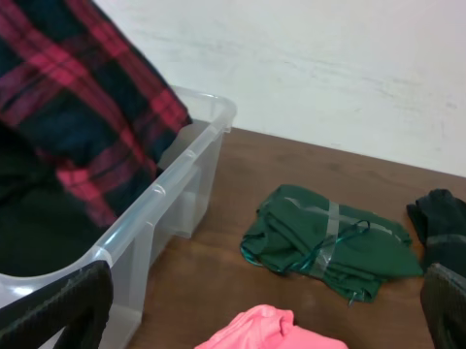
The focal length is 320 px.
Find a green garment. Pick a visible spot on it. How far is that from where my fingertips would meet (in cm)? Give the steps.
Where the fingertips would meet: pixel (265, 288), depth ≈ 9.5 cm
Green garment: pixel (373, 257), depth ≈ 30.7 cm
Ahead = object depth - fingertip depth = 30.7 - 9.5 = 21.2 cm
Right of the fingertips ≈ 10.5 cm
Down from the fingertips ≈ 4.8 cm
Straight-line distance = √(ahead² + right² + down²) = √(21.2² + 10.5² + 4.8²) = 24.1 cm
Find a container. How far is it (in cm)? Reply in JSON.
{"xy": [164, 206], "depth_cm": 19.8}
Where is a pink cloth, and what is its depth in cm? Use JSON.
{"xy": [261, 329], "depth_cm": 23.2}
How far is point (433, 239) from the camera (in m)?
0.385
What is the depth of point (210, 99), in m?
0.340
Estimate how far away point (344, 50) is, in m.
0.535
